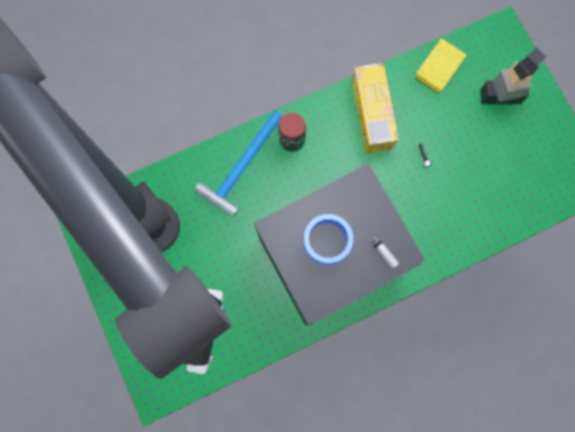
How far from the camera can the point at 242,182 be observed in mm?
1318

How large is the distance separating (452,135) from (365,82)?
0.256m

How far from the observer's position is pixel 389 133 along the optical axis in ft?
4.165

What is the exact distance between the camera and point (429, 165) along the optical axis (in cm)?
130.9

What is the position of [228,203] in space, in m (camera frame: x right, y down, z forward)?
(-0.139, -0.028, 1.282)

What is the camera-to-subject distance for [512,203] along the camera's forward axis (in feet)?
4.281

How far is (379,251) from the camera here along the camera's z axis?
1.051m

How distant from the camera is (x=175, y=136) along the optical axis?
2.210m

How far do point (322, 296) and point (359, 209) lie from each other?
189 mm

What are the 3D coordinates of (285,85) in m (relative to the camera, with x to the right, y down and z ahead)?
(-0.009, -0.536, 2.255)

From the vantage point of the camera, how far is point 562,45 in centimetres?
228.9

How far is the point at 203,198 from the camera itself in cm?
129.6

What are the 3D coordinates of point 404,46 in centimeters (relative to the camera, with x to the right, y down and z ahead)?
(48.7, -70.8, 228.9)

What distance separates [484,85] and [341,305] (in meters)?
0.688

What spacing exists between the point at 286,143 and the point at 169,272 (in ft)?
2.134

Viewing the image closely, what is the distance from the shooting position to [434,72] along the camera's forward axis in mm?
1344
